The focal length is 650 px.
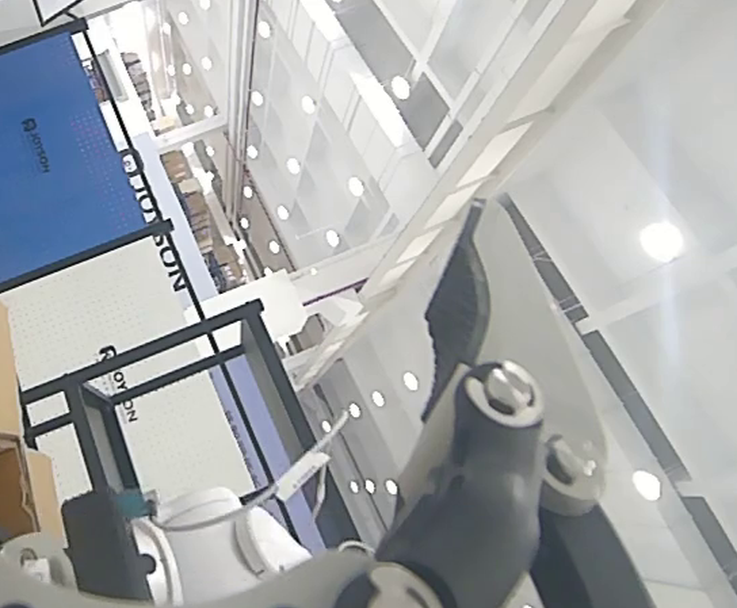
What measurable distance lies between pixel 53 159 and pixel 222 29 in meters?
2.798

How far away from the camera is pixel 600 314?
6.087 m

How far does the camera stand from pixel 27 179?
329.3 centimetres

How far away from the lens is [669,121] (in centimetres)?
511.0

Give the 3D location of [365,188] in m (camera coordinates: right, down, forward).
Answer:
(-0.004, -1.106, 6.558)

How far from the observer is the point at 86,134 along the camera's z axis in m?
3.421

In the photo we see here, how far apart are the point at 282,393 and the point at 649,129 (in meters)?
4.824

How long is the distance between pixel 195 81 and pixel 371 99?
161.7 cm

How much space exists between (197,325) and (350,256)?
219.74 inches

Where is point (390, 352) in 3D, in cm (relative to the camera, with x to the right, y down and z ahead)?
(20.4, 47.5, 704.3)

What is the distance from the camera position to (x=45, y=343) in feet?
10.183

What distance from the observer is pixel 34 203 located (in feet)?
10.719

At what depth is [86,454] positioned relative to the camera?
1.033m

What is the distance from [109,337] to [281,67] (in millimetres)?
3878

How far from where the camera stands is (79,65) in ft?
11.595

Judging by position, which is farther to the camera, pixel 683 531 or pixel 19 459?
pixel 683 531

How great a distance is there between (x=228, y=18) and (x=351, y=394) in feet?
13.005

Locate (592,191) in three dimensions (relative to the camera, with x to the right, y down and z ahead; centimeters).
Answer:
(172.9, -90.6, 575.9)

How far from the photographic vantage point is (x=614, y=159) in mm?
5523

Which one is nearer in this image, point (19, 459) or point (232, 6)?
point (19, 459)
